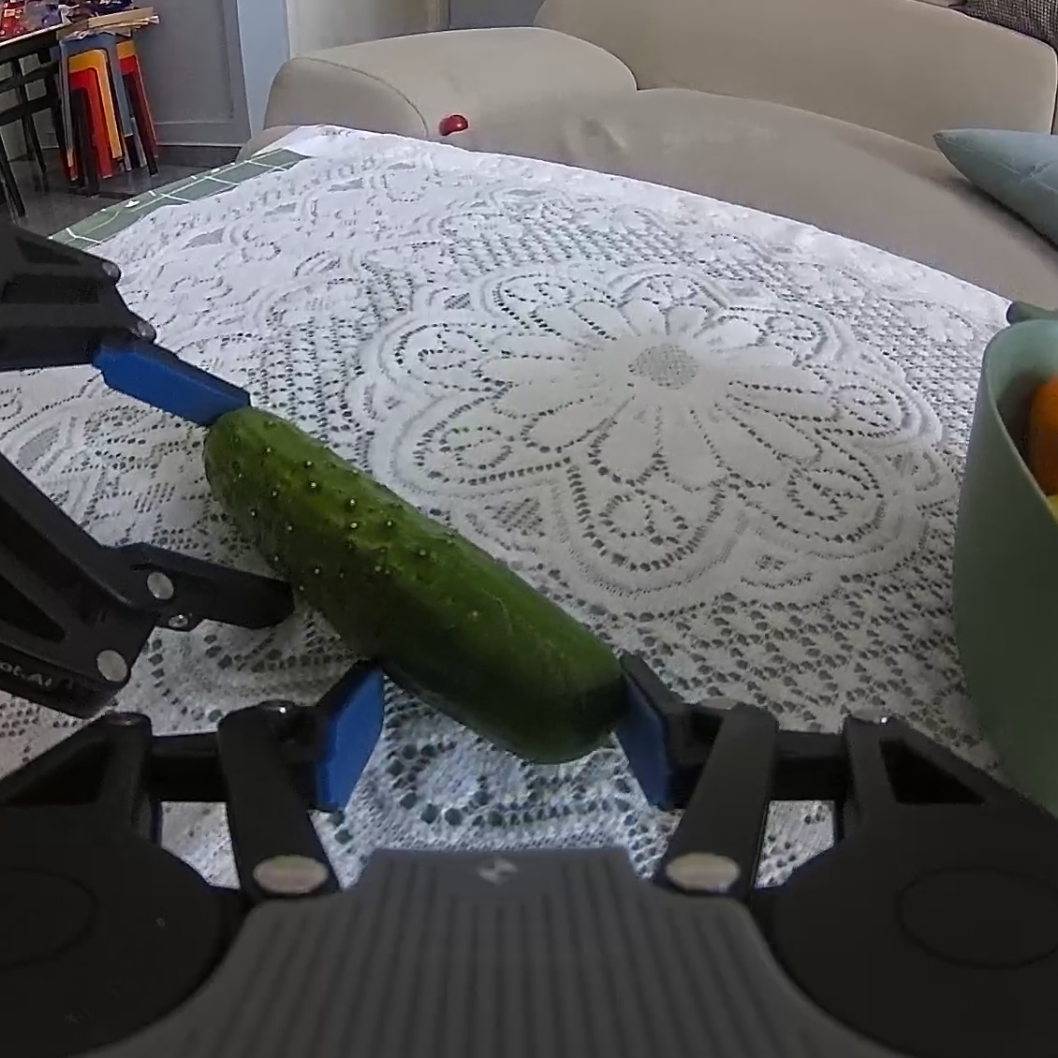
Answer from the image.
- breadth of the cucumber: 3.2 centimeters
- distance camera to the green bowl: 10.9 centimeters
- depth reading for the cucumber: 13.7 centimeters
